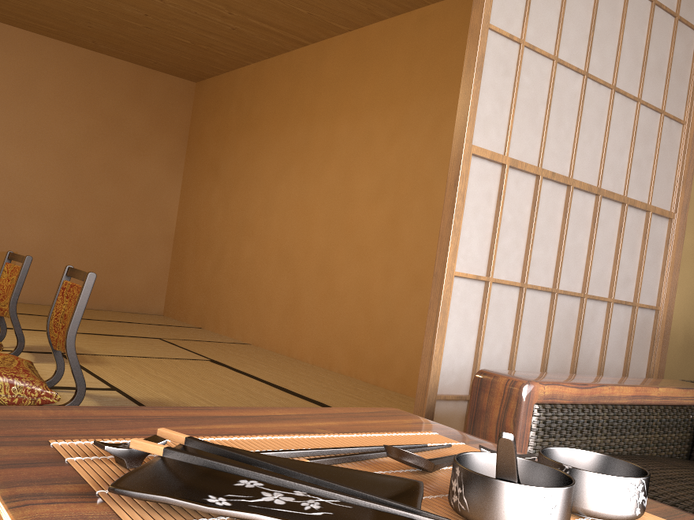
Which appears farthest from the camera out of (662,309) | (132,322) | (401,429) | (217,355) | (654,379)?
(132,322)

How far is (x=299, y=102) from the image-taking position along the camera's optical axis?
18.9 feet

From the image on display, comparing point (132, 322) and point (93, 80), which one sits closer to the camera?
point (132, 322)

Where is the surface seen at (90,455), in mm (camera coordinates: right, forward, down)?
(-185, 500, 141)

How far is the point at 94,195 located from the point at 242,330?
87.4 inches

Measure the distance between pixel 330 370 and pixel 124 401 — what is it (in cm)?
212

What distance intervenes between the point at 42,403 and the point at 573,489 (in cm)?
245

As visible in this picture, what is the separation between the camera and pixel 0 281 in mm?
3843

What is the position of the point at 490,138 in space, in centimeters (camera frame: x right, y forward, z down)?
(67, 331, -57)

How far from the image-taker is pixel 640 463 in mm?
1209

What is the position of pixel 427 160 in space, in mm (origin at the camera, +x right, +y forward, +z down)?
(504, 4424, -627)

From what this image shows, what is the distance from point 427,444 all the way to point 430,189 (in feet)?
12.3

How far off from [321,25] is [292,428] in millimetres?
4970

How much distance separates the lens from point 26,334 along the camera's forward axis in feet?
15.0

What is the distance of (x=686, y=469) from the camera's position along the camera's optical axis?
1223mm

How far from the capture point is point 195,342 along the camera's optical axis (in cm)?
547

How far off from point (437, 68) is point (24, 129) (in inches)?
162

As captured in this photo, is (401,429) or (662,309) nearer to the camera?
(401,429)

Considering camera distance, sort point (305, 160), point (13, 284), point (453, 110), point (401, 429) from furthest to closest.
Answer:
point (305, 160) → point (453, 110) → point (13, 284) → point (401, 429)

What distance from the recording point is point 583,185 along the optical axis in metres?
1.91

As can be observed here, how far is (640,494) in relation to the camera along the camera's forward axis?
512 millimetres

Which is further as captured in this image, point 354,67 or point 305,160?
point 305,160

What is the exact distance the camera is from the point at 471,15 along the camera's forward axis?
1.66m
